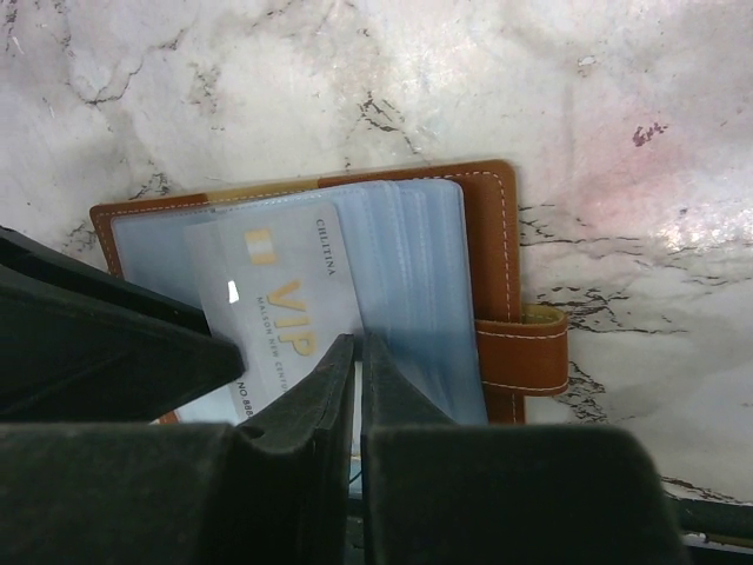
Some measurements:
- what's the forward distance to the pale grey-white credit card at column 271, row 265 from the fingertips along the tool axis
Give it in centimetres. Just the number.
= 1.8
- To center the gripper on the pale grey-white credit card at column 271, row 265, go left or right?
= left
- Checking: how far is the card holder at column 521, row 340 from my camera right now? Give it in centimetres. Just the number.
= 12.3
